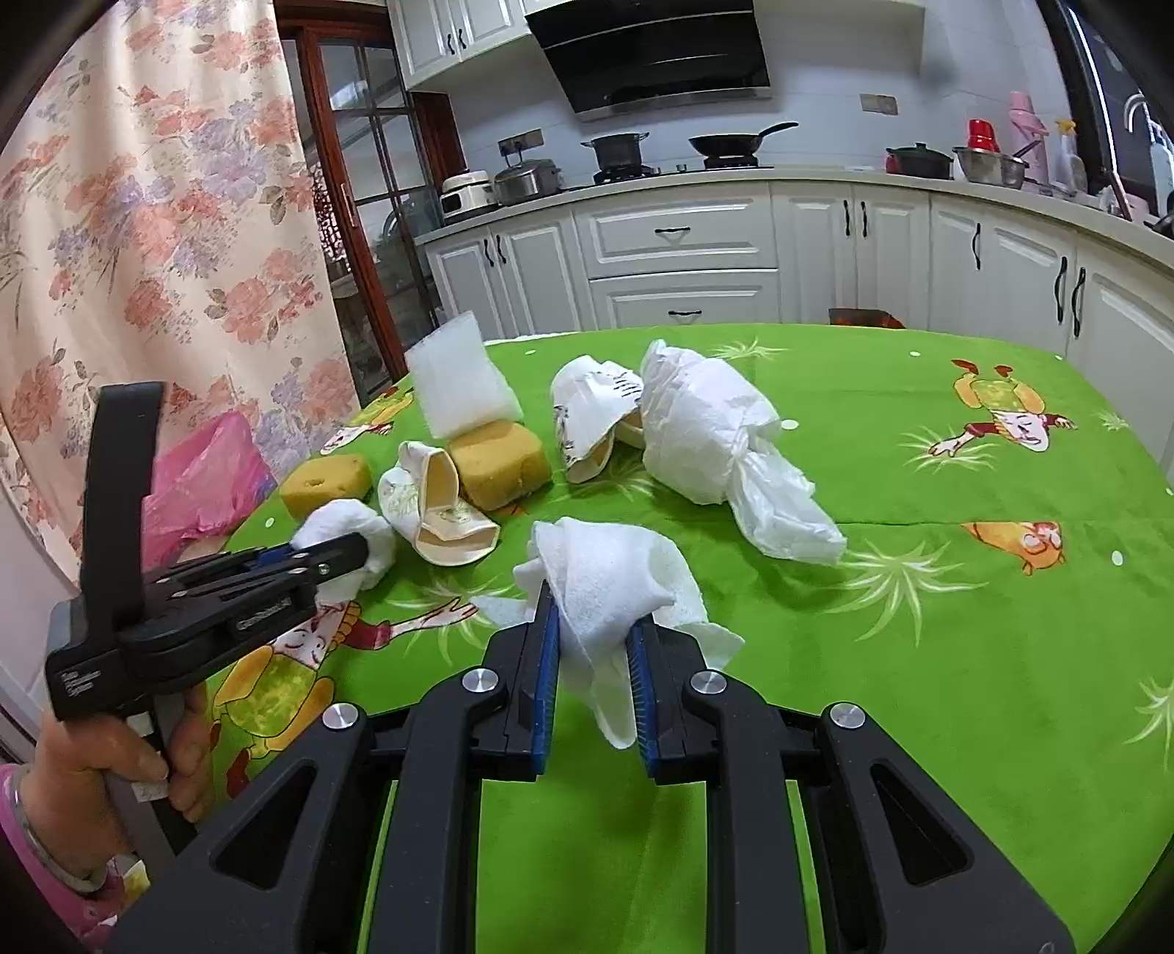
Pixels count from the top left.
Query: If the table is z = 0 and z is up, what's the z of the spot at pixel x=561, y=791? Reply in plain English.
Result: It's 0.0in up.
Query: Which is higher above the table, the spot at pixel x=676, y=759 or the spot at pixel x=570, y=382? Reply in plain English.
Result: It's the spot at pixel x=676, y=759.
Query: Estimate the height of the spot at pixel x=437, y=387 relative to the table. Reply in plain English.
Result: It's 2.7in up.
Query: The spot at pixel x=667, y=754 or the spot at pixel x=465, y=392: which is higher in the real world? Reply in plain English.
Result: The spot at pixel x=667, y=754 is higher.
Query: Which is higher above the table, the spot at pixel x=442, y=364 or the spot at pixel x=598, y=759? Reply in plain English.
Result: The spot at pixel x=442, y=364 is higher.
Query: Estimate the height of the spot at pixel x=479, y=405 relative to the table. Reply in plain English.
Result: It's 2.0in up.
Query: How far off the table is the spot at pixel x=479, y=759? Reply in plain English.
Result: It's 3.4in up.
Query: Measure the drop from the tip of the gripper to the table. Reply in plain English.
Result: I'd estimate 2.0in.
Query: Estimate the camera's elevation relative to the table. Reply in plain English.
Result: The camera is at 6.1in.
